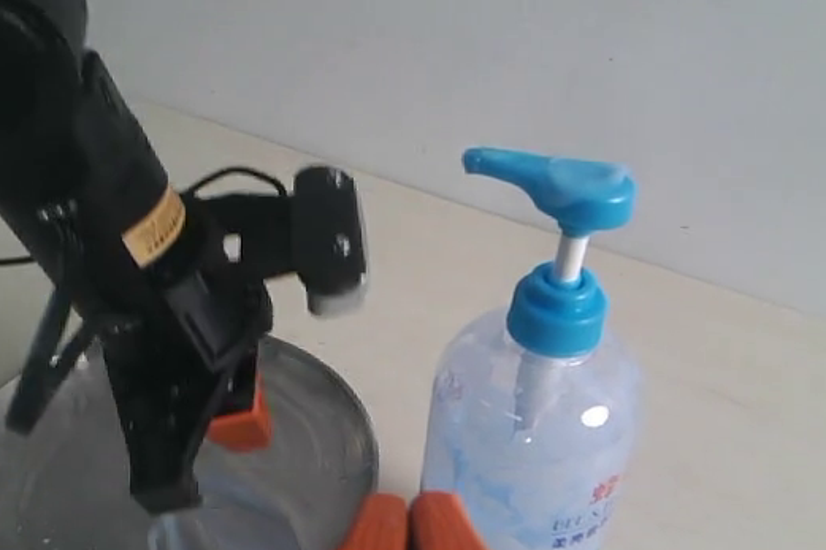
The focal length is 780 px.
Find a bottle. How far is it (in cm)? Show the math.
Location: (536, 387)
Edge pixels: (439, 371), (638, 397)
Apparent size = sqrt((638 - 439)**2 + (397 - 371)**2) = 201 px
Real size ~ 8.0 cm
Distance = focal length * real size / apparent size = 780 * 8.0 / 201 = 31.0 cm
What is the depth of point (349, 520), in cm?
46.5
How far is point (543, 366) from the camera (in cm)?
29.6
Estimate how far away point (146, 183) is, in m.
0.30
